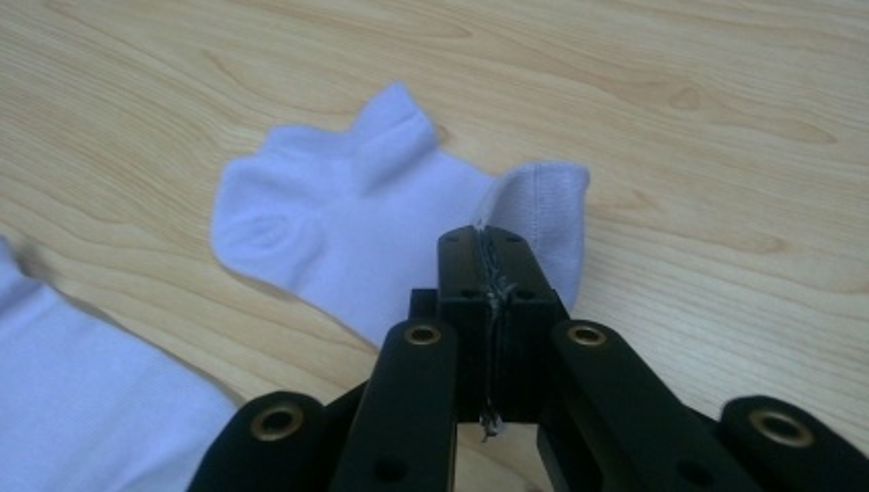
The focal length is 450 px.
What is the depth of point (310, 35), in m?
0.230
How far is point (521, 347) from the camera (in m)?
0.077
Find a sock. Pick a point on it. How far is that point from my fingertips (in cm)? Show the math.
Where the fingertips would meet: at (469, 271), depth ≈ 11.2 cm
Sock: at (339, 203), depth ≈ 18.3 cm
Ahead = object depth - fingertip depth = 18.3 - 11.2 = 7.1 cm
Right of the fingertips ≈ -4.8 cm
Down from the fingertips ≈ -2.4 cm
Straight-line distance = √(ahead² + right² + down²) = √(7.1² + (-4.8)² + (-2.4)²) = 8.9 cm
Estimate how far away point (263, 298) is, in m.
0.167
